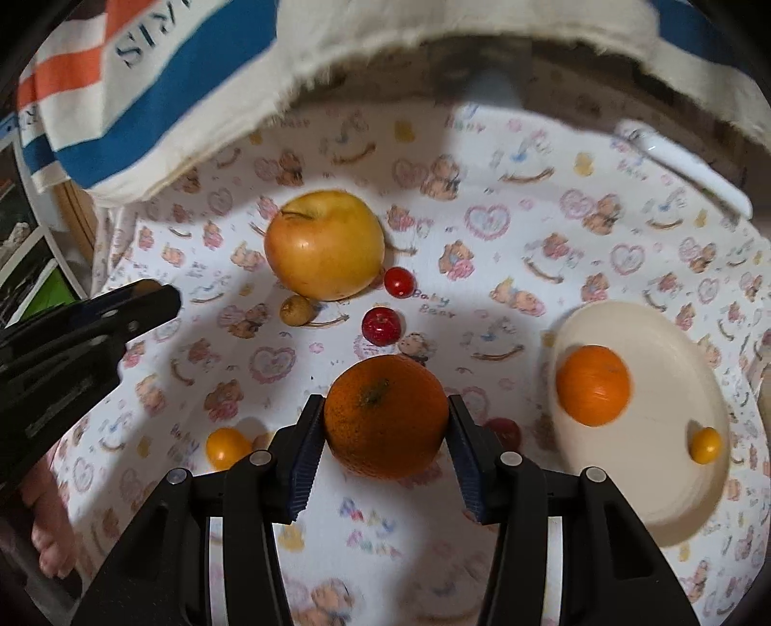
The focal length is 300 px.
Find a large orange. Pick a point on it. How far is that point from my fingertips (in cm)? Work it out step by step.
Where the fingertips would meet: at (387, 406), depth ≈ 12.9 cm
Large orange: at (385, 413), depth ≈ 9.2 cm
Ahead = object depth - fingertip depth = 9.2 - 12.9 = -3.7 cm
Right of the fingertips ≈ -0.1 cm
Down from the fingertips ≈ -0.8 cm
Straight-line distance = √(ahead² + right² + down²) = √((-3.7)² + (-0.1)² + (-0.8)²) = 3.8 cm
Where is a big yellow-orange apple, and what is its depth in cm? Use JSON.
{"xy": [324, 244], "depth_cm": 18.5}
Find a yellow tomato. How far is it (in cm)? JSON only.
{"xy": [226, 448], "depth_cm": 13.6}
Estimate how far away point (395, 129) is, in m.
0.18
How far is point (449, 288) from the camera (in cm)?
24.2
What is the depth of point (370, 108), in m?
0.17
